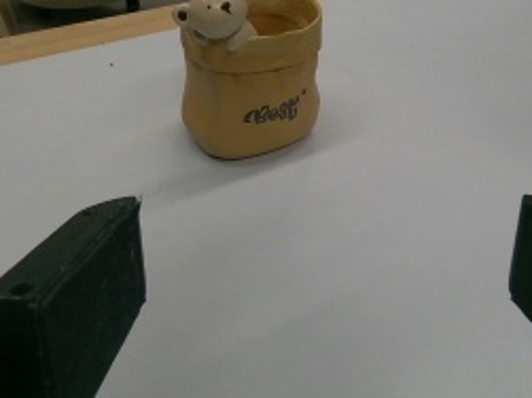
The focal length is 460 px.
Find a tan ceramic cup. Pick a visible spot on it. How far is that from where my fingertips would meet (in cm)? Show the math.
Where the fingertips would meet: pixel (319, 223), depth ≈ 11.4 cm
Tan ceramic cup: pixel (251, 92), depth ≈ 24.8 cm
Ahead = object depth - fingertip depth = 24.8 - 11.4 = 13.4 cm
Right of the fingertips ≈ -2.5 cm
Down from the fingertips ≈ -6.2 cm
Straight-line distance = sqrt(ahead^2 + right^2 + down^2) = sqrt(13.4^2 + (-2.5)^2 + (-6.2)^2) = 15.0 cm
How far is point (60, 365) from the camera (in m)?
0.066
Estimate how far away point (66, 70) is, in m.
0.354
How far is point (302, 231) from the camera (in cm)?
24.2
